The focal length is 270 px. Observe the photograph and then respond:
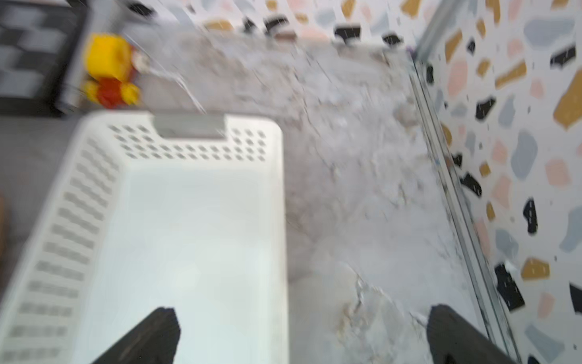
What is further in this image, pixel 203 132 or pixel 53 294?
pixel 203 132

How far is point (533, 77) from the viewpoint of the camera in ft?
1.08

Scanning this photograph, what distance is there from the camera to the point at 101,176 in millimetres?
313

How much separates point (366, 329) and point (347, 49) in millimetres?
449

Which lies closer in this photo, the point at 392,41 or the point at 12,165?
the point at 12,165

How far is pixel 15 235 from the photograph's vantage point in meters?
0.31

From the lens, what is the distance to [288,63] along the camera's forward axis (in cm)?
47.7

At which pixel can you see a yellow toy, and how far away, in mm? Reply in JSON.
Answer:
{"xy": [109, 63], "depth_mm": 355}

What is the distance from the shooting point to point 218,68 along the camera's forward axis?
452 millimetres

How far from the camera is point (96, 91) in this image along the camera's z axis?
377 mm

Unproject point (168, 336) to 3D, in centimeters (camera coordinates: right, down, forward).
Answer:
(-4.1, 4.8, 9.5)

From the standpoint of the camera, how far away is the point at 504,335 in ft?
1.14

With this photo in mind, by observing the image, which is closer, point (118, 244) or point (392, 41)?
point (118, 244)

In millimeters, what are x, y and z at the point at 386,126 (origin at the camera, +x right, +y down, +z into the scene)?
(161, -88, 436)

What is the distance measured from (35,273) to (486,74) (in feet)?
1.95

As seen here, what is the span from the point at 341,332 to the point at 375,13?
0.51 meters

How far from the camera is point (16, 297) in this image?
216 millimetres

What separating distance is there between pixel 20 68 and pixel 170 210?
0.882 ft
